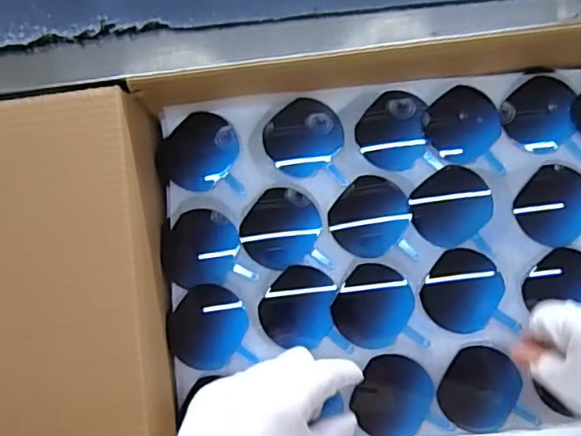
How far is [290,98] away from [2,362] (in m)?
0.287

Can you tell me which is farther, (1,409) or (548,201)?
(548,201)

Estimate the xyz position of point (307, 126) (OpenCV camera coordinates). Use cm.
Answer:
(1.7, -9.1, 56.1)

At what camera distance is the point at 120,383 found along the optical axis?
1.209 ft

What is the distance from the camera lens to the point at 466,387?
505 millimetres

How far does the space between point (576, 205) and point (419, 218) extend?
0.404 ft

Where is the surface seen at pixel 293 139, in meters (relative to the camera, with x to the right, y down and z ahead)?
(0.003, -0.079, 0.561)

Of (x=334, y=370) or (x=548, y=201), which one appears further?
(x=548, y=201)

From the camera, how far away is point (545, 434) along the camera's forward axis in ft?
1.358

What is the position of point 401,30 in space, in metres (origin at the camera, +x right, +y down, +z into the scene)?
(0.081, -0.136, 0.407)

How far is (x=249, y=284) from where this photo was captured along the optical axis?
43.4 cm

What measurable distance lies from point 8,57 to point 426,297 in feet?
1.176

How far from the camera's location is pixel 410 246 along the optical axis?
0.437 metres

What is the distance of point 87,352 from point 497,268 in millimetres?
307

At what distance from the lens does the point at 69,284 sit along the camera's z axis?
38.9 cm

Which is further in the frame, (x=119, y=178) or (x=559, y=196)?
(x=559, y=196)

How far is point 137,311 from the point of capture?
37.7cm

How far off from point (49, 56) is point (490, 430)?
42.8 cm

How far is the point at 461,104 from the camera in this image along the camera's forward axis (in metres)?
0.552

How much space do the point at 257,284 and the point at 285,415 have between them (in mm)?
123

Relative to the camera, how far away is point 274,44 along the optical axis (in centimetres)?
40.5
